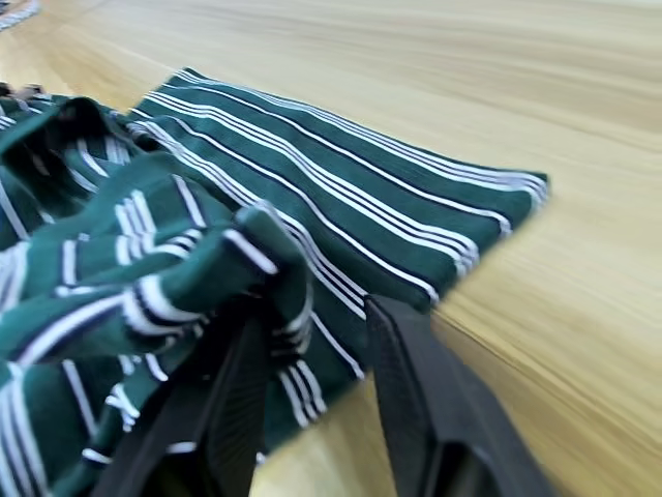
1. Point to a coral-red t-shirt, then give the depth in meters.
not in the image
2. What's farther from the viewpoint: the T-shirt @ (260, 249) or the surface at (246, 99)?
surface at (246, 99)
